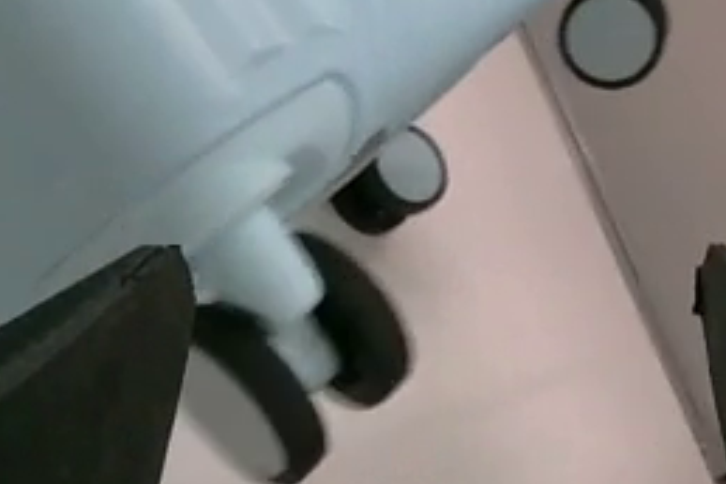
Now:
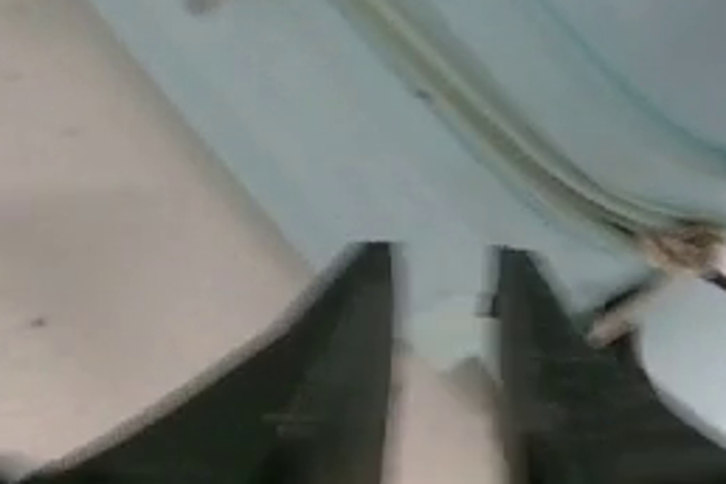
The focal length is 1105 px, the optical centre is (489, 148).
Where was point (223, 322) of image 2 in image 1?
out of view
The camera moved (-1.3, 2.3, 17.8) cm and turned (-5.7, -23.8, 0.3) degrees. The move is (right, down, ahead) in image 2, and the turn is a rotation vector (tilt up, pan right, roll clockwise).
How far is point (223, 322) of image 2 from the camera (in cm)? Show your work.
Match in image 1: out of view, so can't triangulate
Estimated depth ≈ 27.0 cm
